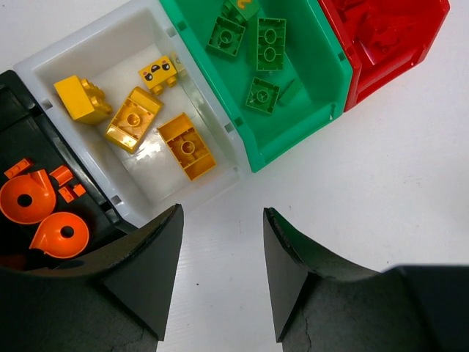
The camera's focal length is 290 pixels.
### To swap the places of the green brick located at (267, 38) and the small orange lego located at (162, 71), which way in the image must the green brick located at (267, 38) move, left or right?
left

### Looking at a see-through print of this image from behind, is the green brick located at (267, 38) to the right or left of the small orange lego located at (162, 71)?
left

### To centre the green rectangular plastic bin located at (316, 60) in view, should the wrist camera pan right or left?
right

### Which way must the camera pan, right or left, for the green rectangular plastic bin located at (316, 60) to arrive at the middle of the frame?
right

